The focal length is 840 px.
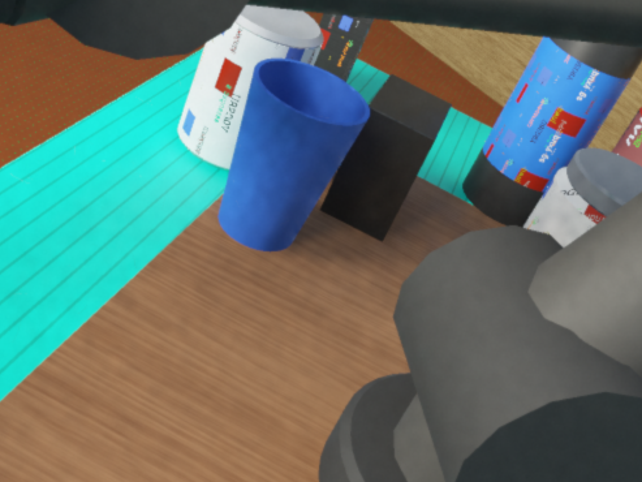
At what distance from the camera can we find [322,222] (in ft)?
1.944

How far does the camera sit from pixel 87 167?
21.30 inches

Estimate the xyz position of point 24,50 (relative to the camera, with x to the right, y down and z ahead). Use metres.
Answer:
(-0.746, -0.481, 2.142)

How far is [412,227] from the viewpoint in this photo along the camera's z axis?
63.4 cm

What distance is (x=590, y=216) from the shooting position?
0.516m

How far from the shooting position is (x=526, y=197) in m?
0.679

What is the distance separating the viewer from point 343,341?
19.55 inches

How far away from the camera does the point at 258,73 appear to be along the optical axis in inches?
19.36

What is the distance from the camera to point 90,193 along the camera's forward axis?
521 mm

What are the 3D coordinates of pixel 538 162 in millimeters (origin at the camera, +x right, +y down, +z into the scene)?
(175, -63, 660)

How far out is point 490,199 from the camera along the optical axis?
27.17 inches
